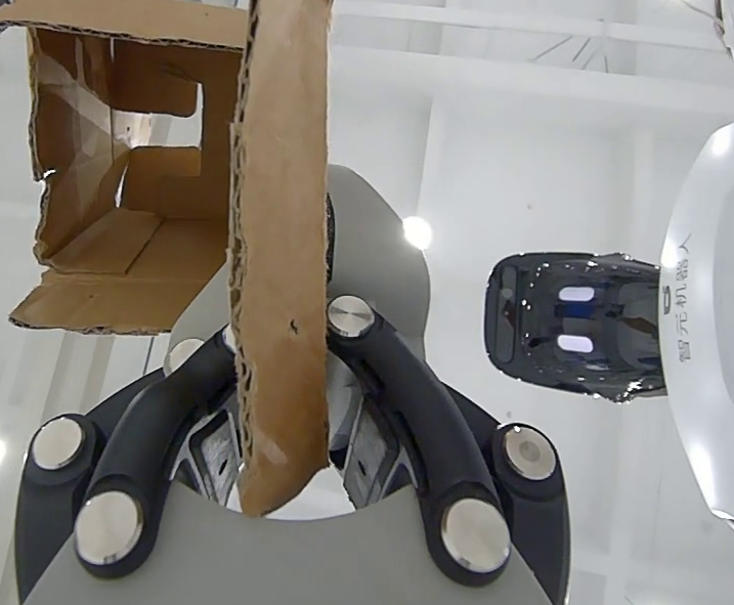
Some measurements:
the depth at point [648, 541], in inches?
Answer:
About 142.2 in from the camera.
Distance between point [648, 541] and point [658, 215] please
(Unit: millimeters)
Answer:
Around 2152 mm.
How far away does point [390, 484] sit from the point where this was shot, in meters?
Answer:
About 0.092 m from the camera.
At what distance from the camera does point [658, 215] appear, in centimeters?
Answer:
Close to 367.4 cm.
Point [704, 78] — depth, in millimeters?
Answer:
Depth: 3666 mm.
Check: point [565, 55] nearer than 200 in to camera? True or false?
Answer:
true
